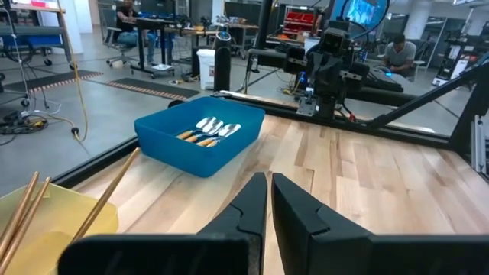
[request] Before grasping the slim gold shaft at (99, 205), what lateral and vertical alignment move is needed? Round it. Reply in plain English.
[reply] 17 centimeters to the left and 10 centimeters down.
